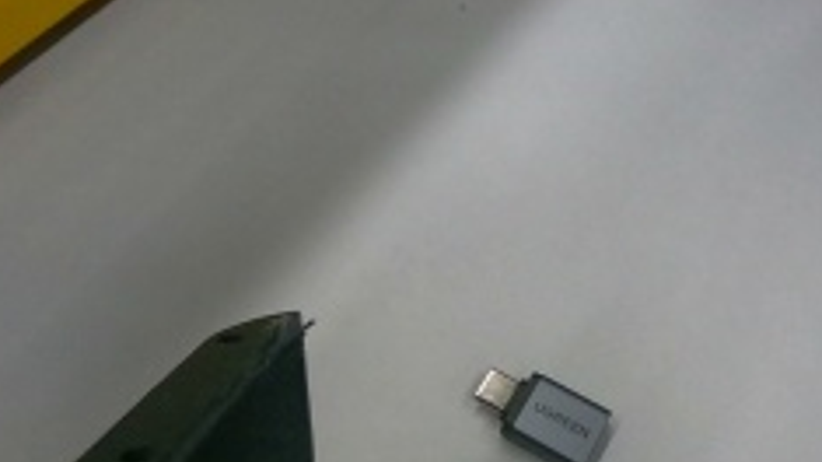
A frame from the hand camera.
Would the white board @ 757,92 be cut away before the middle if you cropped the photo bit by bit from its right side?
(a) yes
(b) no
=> (a)
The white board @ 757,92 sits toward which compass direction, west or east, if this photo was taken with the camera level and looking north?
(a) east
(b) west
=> (a)
